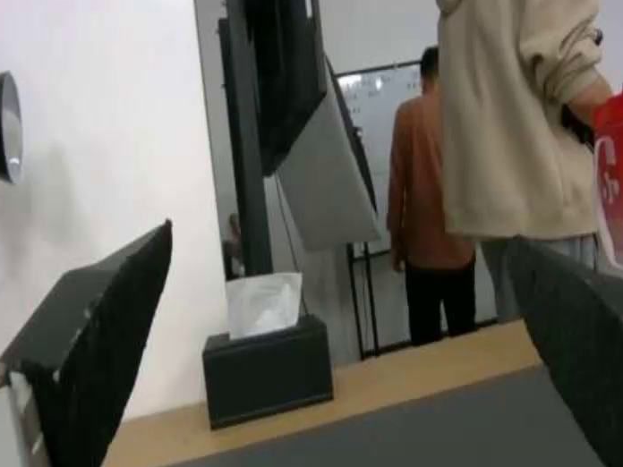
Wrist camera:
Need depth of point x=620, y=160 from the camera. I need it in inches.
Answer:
Roughly 21.9 in.
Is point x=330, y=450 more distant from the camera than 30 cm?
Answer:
Yes.
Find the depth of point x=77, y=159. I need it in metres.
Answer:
That's 0.795 m.
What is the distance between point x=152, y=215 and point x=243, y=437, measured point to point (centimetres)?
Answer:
Roughly 37.4 cm.
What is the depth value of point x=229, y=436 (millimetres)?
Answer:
About 646 mm from the camera.
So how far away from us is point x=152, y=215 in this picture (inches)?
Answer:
Approximately 32.3 in.
